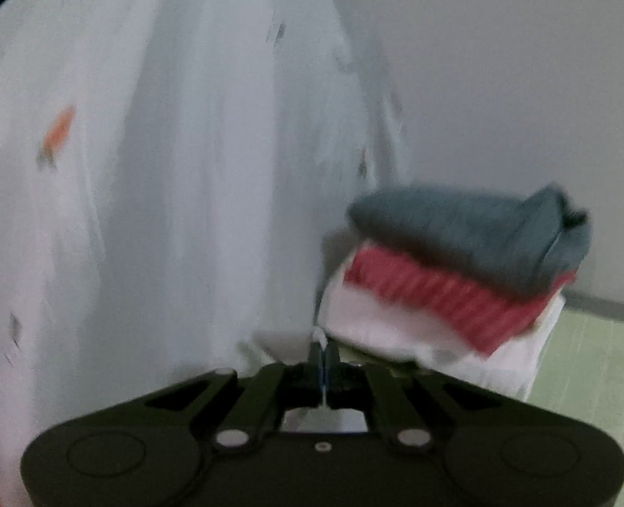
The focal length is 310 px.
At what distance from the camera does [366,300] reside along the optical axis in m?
0.388

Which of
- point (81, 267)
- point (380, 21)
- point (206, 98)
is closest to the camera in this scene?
point (81, 267)

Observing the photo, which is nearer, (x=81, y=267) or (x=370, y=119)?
(x=81, y=267)

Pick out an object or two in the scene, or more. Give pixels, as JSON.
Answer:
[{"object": "green bed sheet", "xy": [598, 378]}]

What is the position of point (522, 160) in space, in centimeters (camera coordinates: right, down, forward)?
(30.1, -14.1, 35.9)

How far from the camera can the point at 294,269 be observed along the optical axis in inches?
16.26

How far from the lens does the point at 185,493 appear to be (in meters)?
0.037

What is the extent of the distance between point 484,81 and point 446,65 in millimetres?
65

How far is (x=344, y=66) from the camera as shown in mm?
419

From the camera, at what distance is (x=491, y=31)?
0.297 metres

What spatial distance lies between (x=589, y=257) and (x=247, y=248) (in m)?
0.486

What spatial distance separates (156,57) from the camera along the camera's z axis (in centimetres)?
25.6

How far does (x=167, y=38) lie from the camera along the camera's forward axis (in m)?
0.257

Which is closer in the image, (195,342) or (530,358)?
(530,358)

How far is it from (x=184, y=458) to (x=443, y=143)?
20.20 inches

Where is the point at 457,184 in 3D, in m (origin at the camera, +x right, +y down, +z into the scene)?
(0.236, -0.116, 0.459)

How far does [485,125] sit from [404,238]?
0.819 feet

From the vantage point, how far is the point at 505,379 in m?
0.231
